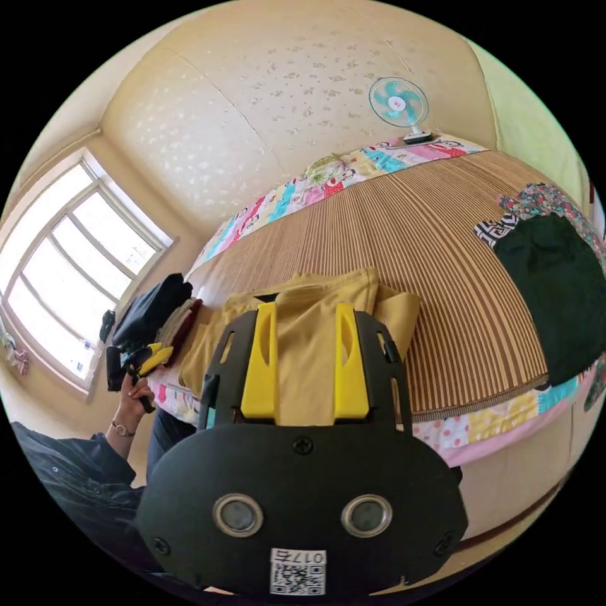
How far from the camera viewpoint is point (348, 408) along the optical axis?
0.198 ft

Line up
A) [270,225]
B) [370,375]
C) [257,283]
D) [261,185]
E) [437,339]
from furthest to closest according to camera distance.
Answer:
[261,185], [270,225], [257,283], [437,339], [370,375]

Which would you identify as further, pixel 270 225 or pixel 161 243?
pixel 161 243

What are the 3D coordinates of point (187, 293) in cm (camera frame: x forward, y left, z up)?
(68.1, 50.5, 6.7)

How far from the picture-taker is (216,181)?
4.244 ft

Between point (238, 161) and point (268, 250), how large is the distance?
122.1 centimetres

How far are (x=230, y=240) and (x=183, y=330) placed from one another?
741 millimetres

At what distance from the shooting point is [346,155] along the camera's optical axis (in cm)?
102.5

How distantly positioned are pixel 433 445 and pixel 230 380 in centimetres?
24.6

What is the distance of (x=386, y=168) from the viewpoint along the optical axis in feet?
2.036

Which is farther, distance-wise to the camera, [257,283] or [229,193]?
[229,193]

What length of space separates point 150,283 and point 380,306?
193.0 cm

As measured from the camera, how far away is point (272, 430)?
0.048 metres

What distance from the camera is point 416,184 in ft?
1.448

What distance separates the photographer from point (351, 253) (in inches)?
16.00

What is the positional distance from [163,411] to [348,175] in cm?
132.9

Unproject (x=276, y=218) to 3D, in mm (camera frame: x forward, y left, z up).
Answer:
(851, 132, 468)

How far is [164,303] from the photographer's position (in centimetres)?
55.2

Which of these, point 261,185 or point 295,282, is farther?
point 261,185

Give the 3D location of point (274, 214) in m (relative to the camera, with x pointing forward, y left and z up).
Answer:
(0.912, 0.157, 0.527)

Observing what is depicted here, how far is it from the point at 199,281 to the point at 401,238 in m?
1.050

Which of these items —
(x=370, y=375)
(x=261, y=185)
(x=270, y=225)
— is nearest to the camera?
(x=370, y=375)

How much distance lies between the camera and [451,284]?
23.5 centimetres
